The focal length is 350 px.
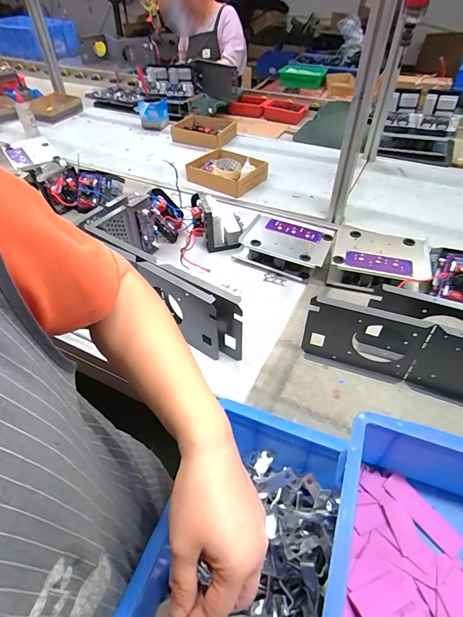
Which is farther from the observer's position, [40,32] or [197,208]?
[40,32]

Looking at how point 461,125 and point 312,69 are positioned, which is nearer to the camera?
point 461,125

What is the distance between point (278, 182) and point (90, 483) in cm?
107.7

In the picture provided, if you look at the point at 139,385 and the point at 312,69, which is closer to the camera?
the point at 139,385

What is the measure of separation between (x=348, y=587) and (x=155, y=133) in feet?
5.120

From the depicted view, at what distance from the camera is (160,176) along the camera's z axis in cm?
119.1

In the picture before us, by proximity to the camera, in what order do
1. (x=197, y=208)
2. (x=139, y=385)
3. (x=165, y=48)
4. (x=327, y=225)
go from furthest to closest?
(x=165, y=48)
(x=327, y=225)
(x=197, y=208)
(x=139, y=385)

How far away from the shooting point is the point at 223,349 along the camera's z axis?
2.189 ft

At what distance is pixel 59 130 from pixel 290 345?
1.365 metres

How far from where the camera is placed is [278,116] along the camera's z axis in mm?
1732

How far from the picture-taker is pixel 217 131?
1373 millimetres

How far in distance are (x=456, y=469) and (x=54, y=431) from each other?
35.2 centimetres

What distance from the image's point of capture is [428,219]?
3.273 ft

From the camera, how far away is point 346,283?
2.573 feet

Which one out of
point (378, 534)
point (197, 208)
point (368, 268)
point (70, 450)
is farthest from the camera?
point (197, 208)

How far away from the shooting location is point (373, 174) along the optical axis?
47.07 inches

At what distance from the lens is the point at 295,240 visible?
2.724ft

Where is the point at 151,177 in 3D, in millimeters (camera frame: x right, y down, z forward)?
(-273, -447, 1191)

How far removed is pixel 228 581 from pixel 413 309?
19.47 inches

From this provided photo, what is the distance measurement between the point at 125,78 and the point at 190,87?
868 mm

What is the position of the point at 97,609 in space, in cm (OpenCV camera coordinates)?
(-10.3, 23.2, 27.1)

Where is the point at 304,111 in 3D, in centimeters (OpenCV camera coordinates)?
(36.3, -97.4, 173.1)

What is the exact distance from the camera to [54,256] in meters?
0.248
